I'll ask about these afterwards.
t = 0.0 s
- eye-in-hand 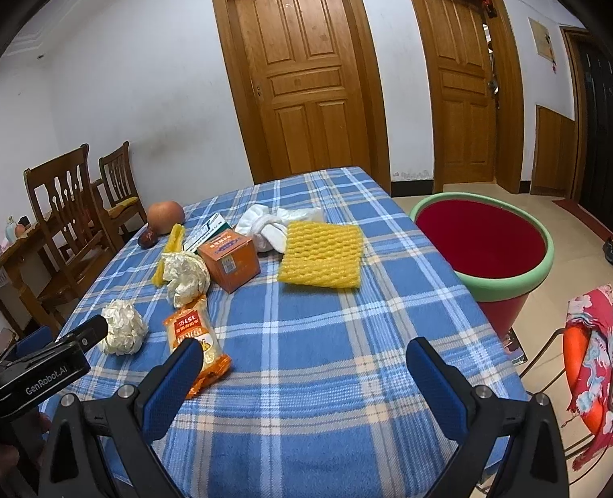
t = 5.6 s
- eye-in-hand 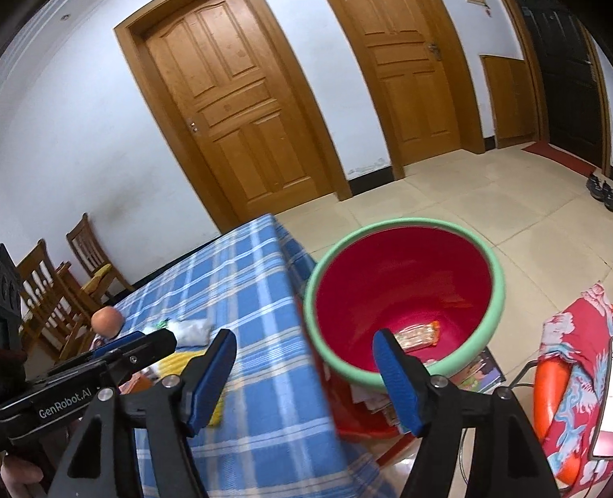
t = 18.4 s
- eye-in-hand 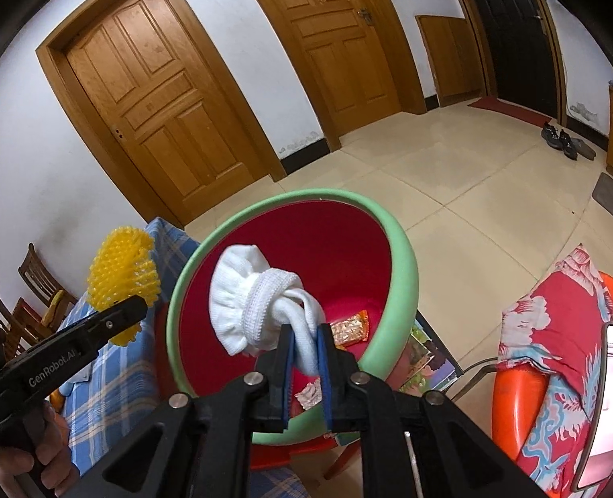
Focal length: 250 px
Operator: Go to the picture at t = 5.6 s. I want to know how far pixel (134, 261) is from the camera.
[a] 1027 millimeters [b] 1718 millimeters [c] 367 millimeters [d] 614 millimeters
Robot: b
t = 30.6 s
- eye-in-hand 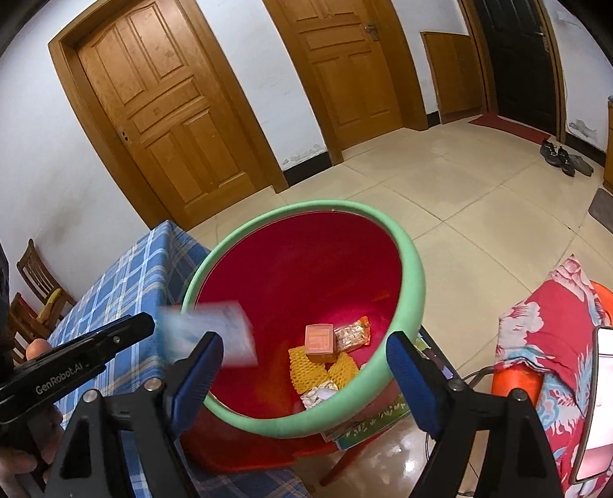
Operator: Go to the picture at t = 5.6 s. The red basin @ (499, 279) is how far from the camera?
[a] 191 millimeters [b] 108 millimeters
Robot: a
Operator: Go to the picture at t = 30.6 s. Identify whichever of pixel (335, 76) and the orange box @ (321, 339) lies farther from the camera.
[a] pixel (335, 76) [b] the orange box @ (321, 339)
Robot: a
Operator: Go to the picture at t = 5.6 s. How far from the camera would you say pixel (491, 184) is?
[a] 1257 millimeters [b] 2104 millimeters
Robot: a
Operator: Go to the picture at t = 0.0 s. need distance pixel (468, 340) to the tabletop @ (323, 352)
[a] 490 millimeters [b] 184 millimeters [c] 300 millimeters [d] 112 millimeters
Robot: d
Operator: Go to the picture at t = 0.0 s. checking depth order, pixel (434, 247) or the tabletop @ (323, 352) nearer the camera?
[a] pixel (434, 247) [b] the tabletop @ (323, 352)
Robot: b
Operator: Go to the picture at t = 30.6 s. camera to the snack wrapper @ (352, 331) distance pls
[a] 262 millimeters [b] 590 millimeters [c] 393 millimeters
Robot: c
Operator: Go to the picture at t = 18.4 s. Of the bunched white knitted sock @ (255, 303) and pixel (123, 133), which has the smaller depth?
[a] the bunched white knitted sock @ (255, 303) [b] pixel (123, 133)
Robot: a
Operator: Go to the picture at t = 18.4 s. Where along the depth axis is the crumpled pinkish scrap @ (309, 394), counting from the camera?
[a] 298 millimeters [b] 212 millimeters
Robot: a
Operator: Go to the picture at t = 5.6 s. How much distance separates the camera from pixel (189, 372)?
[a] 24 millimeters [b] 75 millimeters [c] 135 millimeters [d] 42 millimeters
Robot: b
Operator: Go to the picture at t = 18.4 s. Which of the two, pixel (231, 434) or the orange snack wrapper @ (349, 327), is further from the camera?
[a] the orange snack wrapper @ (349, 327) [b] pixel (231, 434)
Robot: a
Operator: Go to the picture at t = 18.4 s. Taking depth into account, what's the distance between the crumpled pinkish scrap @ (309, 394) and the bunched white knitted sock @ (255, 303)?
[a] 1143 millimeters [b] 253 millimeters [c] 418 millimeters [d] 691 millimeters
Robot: b
